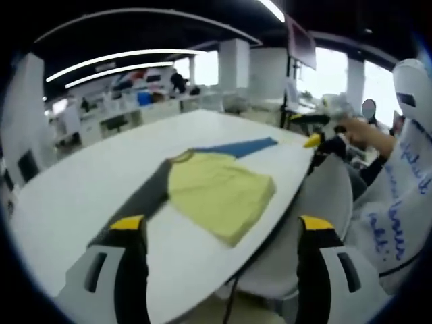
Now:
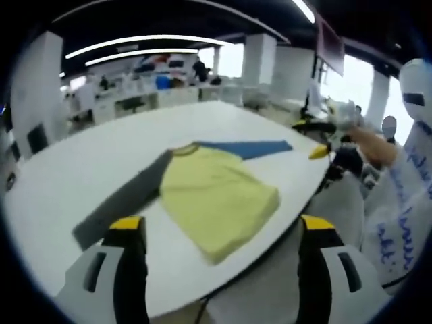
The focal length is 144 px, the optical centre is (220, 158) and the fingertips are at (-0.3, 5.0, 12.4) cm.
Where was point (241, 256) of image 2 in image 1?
[254, 235]
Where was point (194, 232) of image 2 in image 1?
[208, 223]
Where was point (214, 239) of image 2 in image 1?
[228, 225]
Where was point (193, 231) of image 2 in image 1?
[207, 223]
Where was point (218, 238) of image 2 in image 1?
[230, 224]
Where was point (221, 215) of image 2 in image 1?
[228, 205]
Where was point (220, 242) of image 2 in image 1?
[233, 227]
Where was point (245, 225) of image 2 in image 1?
[251, 209]
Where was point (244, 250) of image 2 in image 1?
[256, 230]
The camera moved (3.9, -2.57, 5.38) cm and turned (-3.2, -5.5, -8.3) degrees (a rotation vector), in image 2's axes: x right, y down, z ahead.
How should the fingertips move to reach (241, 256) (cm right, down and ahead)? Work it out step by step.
In image 1: (254, 235)
Lens distortion: too large to triangulate
Depth ~ 24.5 cm
Right of the camera ~ 4.4 cm
Down from the camera ~ 20.5 cm
From the fingertips = (right, down, depth) - fingertips = (4.4, 20.5, 24.5) - (-0.3, 5.0, 12.4) = (4.7, 15.5, 12.1) cm
Would closing now pinch that exact spot? no
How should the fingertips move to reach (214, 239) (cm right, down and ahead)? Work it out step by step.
In image 1: (228, 225)
Lens distortion: too large to triangulate
Depth ~ 26.8 cm
Right of the camera ~ -1.2 cm
Down from the camera ~ 17.0 cm
From the fingertips = (right, down, depth) - fingertips = (-1.2, 17.0, 26.8) - (-0.3, 5.0, 12.4) = (-0.9, 12.0, 14.4) cm
Would closing now pinch that exact spot? no
